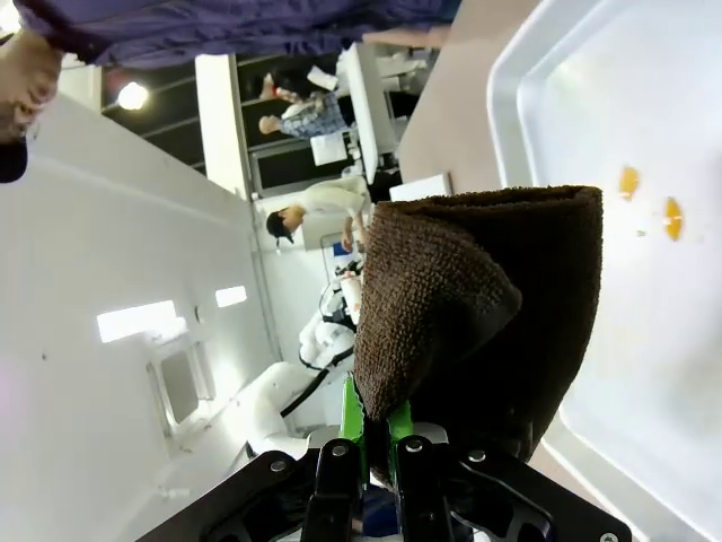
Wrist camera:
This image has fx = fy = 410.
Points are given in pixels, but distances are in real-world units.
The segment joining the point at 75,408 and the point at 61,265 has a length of 0.81 m.
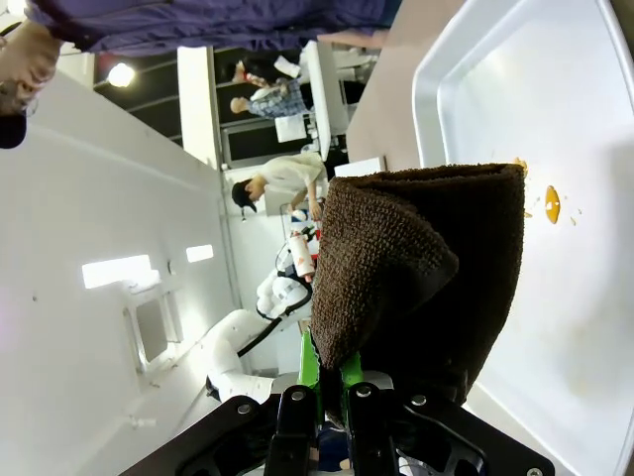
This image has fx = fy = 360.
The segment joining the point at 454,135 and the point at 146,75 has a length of 7.35 m.
